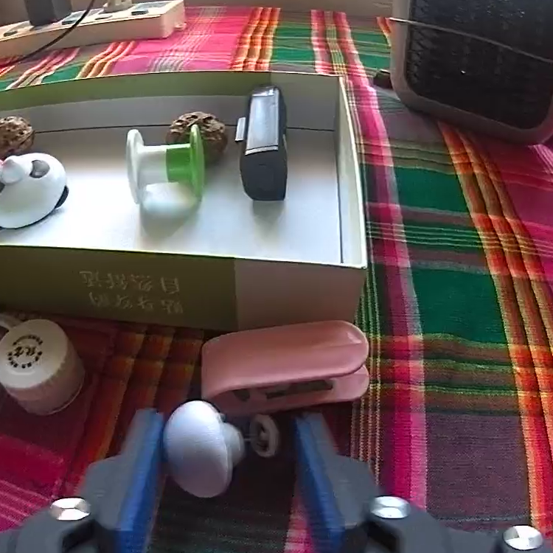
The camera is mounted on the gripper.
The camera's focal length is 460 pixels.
Using a depth slice that isolates whichever of the power strip and the spool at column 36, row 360 is nearer, would the slice contain the spool? Yes
Suppose the white knob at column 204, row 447 is dragged straight away from the spool. Which way does it move in the camera's view, left or right? Right
If a robot mixed up left and right and fetched what it thought was the left one of the white knob and the spool in this image, which would it bring, the white knob or the spool? The white knob
If the gripper is at the image centre, which way, left or right, must it move in the image to reach the power strip? Left
If you cut the photo in half but wanted to keep the power strip, which half would you throw away, left or right? Right
If this photo were rotated 180 degrees, which would then sit nearer the top edge, the power strip or the spool? The spool
